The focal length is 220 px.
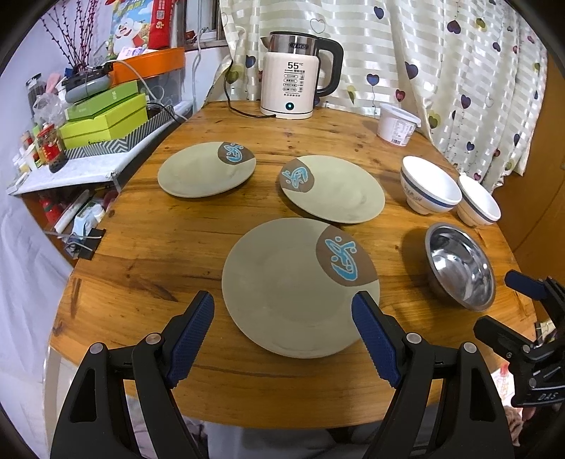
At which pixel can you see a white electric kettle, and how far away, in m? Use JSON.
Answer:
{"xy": [293, 88], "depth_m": 0.434}

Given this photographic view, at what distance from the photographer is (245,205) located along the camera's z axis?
27.1cm

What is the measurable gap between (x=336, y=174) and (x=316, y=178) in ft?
0.120

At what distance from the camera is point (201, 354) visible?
15.5 cm

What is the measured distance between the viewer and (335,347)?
0.156 meters

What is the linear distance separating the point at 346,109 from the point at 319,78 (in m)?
0.161

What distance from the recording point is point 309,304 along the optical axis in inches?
7.42

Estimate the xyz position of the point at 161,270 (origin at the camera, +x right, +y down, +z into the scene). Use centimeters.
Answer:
(-12.5, 3.5, 20.1)

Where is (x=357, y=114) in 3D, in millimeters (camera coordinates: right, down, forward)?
(259, -411, 613)

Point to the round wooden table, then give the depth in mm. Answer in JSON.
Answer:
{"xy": [148, 247], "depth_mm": 218}

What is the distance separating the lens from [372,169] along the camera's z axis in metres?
0.365

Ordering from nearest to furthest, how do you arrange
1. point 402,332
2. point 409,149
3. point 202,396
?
point 402,332 → point 202,396 → point 409,149

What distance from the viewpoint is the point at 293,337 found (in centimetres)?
16.3

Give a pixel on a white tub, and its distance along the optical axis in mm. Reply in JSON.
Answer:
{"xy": [397, 124], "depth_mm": 420}

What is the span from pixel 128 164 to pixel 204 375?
44.4 centimetres

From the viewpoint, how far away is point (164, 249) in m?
0.218

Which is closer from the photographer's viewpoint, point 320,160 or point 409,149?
point 320,160

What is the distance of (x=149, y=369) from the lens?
0.053 metres

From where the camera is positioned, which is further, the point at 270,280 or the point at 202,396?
the point at 270,280

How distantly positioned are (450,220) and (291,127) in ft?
1.260
